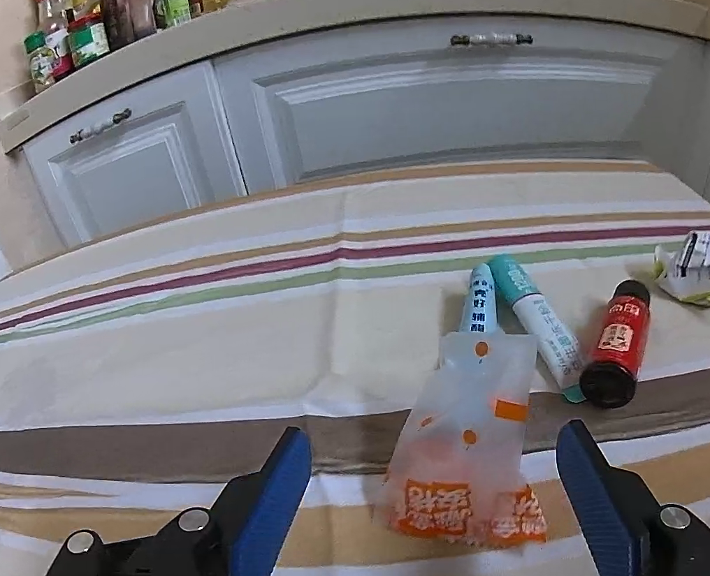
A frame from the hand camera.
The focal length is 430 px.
distant one of the crumpled carton at [700, 271], the red bottle at [616, 345]:
the crumpled carton
the point at [696, 244] depth estimate:
0.17 m
the striped tablecloth at [148, 345] range from camera:
0.23 m
the point at [612, 561] vs the point at [191, 364] nearer:
the point at [612, 561]
depth to the point at [409, 81]:
0.57 m
